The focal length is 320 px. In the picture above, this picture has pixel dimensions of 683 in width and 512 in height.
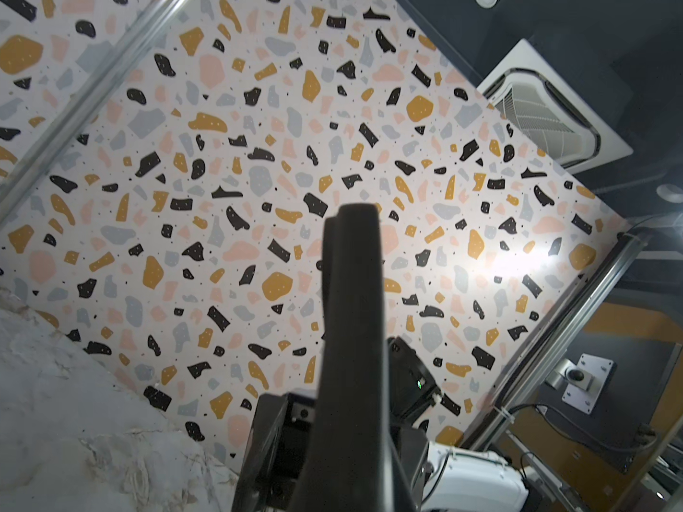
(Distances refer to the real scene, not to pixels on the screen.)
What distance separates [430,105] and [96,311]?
0.830 m

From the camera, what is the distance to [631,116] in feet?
6.639

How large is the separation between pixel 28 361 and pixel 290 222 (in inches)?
18.66

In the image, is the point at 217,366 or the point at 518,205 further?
the point at 518,205

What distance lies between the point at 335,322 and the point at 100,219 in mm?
775

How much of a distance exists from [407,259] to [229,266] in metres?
0.391

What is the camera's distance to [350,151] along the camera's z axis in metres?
0.726

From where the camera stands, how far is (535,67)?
1969 millimetres

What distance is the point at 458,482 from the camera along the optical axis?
0.359 meters

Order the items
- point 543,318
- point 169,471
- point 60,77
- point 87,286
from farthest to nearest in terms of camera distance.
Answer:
point 543,318 → point 87,286 → point 60,77 → point 169,471

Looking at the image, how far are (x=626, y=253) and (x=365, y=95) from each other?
664 mm

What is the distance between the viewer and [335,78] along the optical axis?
719 mm

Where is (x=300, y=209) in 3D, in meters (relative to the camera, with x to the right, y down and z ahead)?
(-0.090, -0.094, 0.712)

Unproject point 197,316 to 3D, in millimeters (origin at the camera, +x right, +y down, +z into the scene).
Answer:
(-302, 119, 683)

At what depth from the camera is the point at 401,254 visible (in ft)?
2.406

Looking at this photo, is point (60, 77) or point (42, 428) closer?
point (42, 428)

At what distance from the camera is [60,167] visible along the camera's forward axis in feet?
2.145

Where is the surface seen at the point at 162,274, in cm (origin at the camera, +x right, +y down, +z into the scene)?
(-37.1, 3.7, 67.7)

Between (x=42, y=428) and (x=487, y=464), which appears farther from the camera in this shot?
(x=42, y=428)

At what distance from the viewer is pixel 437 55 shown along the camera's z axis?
75.2 centimetres

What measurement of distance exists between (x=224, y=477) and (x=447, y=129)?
2.678 ft

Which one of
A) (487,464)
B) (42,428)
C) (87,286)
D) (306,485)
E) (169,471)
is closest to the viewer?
(306,485)

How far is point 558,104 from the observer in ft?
6.705
